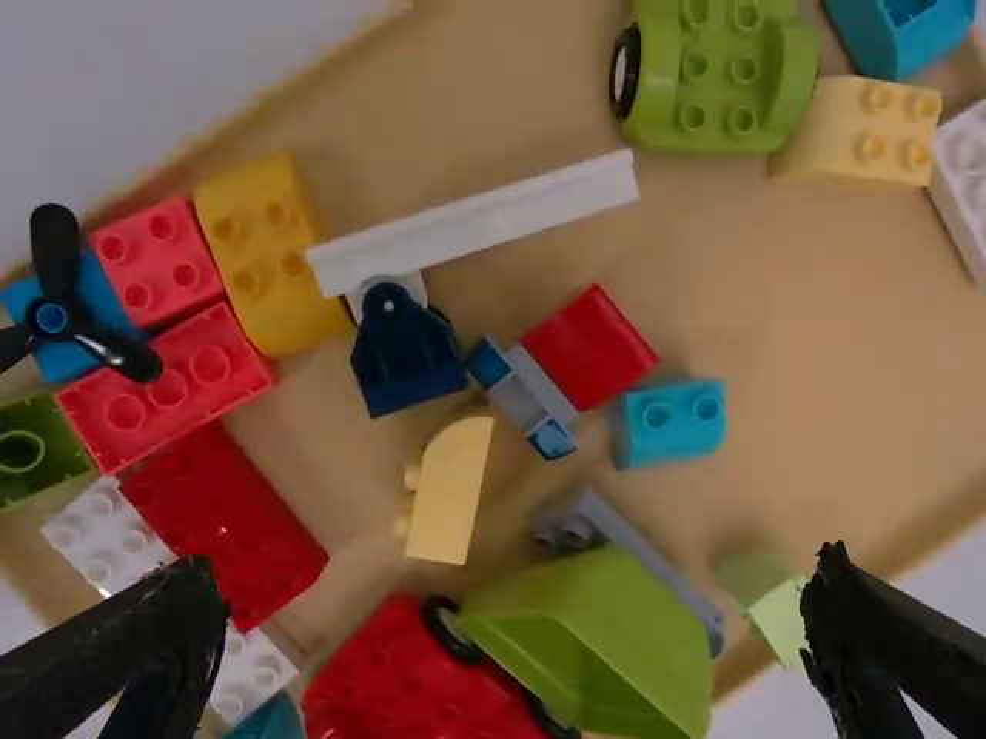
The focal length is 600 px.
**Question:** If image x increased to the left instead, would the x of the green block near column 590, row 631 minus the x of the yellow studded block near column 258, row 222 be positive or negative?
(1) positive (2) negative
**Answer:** 2

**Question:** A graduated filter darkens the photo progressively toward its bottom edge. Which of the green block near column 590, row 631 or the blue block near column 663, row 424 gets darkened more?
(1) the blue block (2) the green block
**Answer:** 2

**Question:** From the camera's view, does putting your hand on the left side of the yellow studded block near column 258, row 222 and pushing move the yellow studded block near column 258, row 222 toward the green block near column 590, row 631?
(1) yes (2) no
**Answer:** 1

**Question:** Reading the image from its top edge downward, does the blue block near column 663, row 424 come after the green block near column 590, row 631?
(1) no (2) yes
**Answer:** 1

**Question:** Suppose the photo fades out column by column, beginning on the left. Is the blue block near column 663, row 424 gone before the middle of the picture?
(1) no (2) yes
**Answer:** 1

